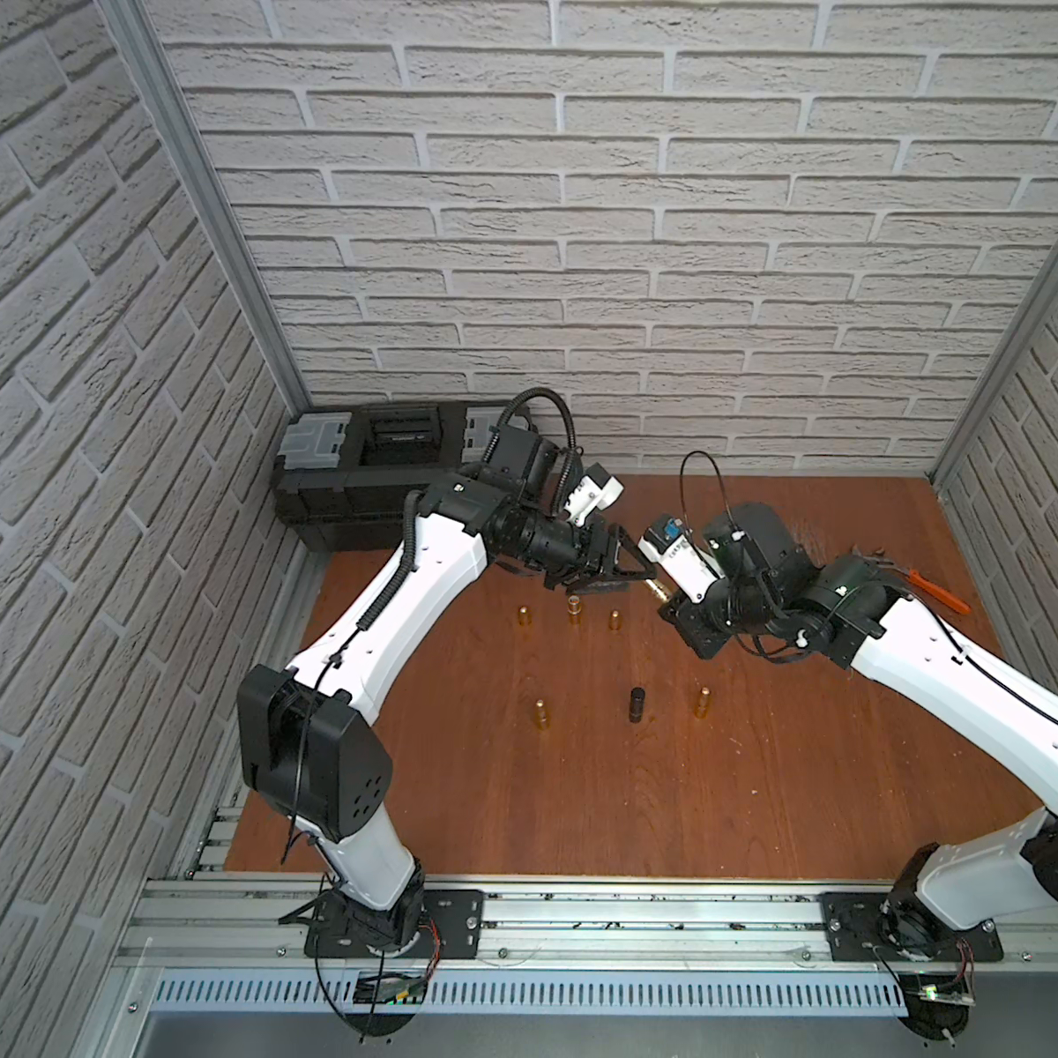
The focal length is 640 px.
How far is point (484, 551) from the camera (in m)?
0.57
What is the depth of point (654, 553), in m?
0.67
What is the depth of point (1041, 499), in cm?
98.6
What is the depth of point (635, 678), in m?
0.96
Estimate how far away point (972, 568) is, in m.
1.16
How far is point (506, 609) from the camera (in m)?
1.04
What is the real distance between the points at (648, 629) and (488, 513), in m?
0.51
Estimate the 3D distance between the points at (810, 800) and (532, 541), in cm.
53.1
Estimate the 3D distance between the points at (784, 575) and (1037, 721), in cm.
20.5
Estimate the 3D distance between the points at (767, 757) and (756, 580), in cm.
43.4
